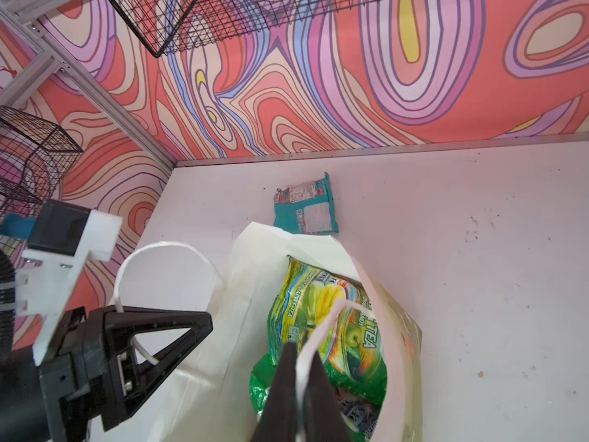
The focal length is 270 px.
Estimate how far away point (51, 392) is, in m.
0.154
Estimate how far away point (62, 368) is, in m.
0.156
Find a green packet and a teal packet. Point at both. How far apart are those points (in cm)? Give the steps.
Green packet: at (348, 352), depth ~ 24.7 cm
Teal packet: at (303, 204), depth ~ 58.3 cm
Gap across the image ~ 12.8 cm
Depth gap = 58.3 - 24.7 = 33.6 cm
Total distance = sqrt(gap across the image**2 + depth gap**2) = sqrt(12.8**2 + 33.6**2) = 36.0 cm
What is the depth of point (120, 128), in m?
0.772
